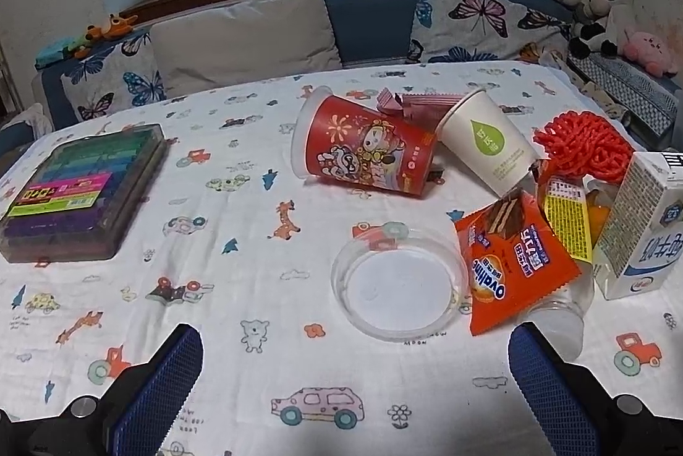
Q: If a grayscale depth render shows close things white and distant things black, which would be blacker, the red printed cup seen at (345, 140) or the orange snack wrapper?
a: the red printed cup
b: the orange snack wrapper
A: a
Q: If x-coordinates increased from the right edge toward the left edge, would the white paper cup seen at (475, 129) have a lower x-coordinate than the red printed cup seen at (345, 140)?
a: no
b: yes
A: b
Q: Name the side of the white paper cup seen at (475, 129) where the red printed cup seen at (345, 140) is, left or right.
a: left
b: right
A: a
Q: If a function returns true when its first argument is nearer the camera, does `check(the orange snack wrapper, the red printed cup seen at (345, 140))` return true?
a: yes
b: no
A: a
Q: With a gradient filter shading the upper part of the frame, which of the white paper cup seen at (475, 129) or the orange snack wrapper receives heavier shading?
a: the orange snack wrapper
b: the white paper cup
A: b
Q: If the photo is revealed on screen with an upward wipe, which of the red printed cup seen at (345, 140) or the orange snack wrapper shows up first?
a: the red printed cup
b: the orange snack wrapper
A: b
